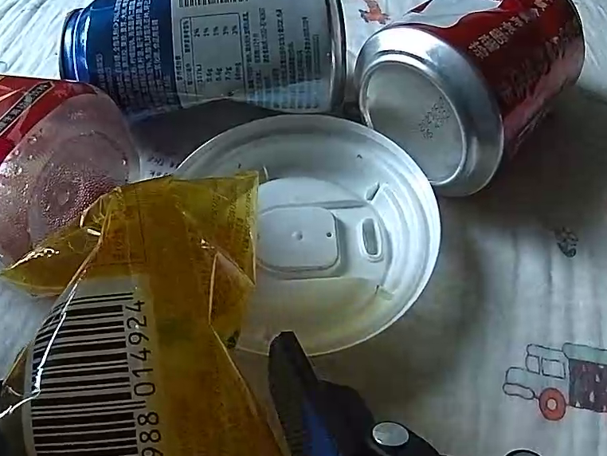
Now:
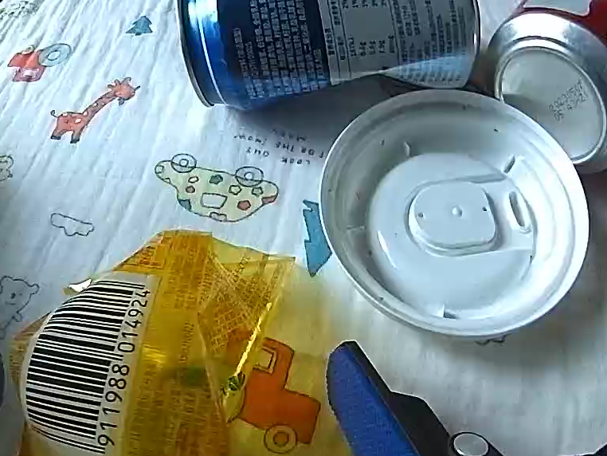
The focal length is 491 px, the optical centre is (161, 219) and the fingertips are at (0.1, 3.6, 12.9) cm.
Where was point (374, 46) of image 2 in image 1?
[221, 73]
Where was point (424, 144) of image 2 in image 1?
[283, 169]
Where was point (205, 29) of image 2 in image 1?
[77, 54]
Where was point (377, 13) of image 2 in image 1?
[228, 41]
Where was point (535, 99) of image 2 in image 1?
[402, 119]
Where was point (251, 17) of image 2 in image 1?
[112, 44]
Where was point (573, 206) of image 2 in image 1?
[429, 231]
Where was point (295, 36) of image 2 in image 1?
[148, 62]
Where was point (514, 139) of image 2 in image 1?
[378, 164]
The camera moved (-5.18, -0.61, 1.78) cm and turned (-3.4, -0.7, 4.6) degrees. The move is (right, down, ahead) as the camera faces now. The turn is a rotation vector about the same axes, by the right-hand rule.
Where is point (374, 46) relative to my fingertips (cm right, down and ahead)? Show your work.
In image 1: (221, 73)
Lens distortion: too large to triangulate
Estimated depth ≈ 14.3 cm
Right of the camera ≈ 7.0 cm
Down from the camera ≈ -5.7 cm
From the fingertips = (right, down, depth) − fingertips = (7.0, -5.7, 14.3) − (0.1, 3.6, 12.9) = (6.9, -9.3, 1.4) cm
If I closed now, would that point be between the fingertips? no
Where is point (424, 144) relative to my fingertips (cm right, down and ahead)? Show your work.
In image 1: (283, 169)
Lens distortion: too large to triangulate
Estimated depth ≈ 16.3 cm
Right of the camera ≈ 9.8 cm
Down from the camera ≈ -2.8 cm
From the fingertips = (right, down, depth) − fingertips = (9.8, -2.8, 16.3) − (0.1, 3.6, 12.9) = (9.7, -6.4, 3.4) cm
If I closed now, would that point be between the fingertips? no
